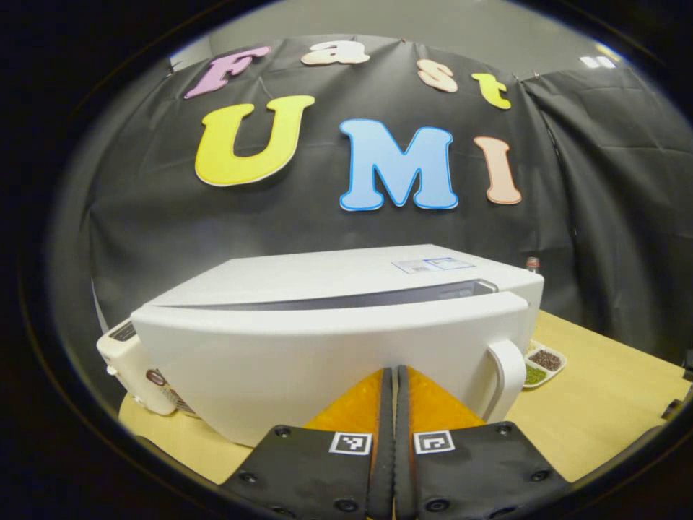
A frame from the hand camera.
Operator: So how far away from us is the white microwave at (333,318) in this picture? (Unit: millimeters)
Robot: The depth is 141 millimeters.
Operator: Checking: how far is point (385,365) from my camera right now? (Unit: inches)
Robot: The depth is 5.3 inches.
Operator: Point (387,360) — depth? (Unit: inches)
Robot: The depth is 5.3 inches.
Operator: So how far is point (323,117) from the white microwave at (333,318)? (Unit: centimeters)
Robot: I get 65.8 centimeters.
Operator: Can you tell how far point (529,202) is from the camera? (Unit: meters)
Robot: I'd say 0.651 meters.
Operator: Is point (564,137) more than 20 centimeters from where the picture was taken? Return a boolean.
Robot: true
